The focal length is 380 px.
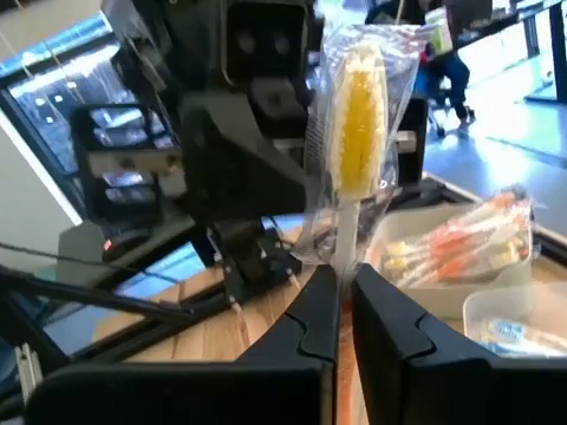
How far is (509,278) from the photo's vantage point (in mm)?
388

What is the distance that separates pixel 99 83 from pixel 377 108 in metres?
3.677

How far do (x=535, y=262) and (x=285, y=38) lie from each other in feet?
1.470

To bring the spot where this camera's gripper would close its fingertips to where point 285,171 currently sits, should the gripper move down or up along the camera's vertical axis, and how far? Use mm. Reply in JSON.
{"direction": "up", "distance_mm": 33}

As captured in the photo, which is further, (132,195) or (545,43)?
(545,43)

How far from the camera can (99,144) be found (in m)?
0.180

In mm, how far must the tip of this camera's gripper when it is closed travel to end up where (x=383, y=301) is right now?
30

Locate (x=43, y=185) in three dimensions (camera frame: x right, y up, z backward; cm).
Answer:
(-197.3, 21.9, -328.9)

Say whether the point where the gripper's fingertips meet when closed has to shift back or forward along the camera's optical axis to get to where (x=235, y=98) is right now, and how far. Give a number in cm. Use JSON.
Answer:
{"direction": "forward", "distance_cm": 6.7}

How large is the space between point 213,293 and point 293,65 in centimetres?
56.4

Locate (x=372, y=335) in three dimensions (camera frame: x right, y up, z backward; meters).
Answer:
(0.017, -0.024, -0.073)

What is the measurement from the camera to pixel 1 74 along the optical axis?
308.3cm

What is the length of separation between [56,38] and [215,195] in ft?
11.914

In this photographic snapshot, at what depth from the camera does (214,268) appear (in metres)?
0.807

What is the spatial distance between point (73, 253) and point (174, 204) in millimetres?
1003

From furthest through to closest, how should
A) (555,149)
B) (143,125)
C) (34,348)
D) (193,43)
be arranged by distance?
(555,149) → (34,348) → (193,43) → (143,125)

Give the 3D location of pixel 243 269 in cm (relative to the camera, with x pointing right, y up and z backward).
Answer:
(-6.6, -9.7, -66.0)

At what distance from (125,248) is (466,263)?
0.765 meters

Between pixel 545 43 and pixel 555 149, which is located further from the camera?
pixel 545 43

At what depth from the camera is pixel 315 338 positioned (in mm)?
64

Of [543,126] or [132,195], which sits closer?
[132,195]

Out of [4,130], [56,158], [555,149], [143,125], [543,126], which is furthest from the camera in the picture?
[56,158]

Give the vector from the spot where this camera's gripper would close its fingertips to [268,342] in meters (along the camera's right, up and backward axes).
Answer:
(-0.021, -0.003, 0.045)

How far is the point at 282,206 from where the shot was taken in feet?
0.464

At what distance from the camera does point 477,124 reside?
10.175 ft

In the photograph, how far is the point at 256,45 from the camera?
0.660 ft

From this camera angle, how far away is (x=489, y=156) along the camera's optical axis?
2.562m
